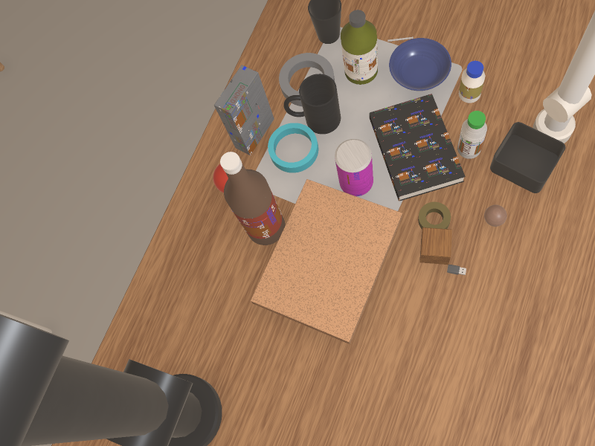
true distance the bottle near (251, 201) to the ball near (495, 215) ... 44.4 cm.
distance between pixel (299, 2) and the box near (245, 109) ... 37.4 cm.
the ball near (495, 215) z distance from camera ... 115.4 cm.
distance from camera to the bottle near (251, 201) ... 104.9 cm.
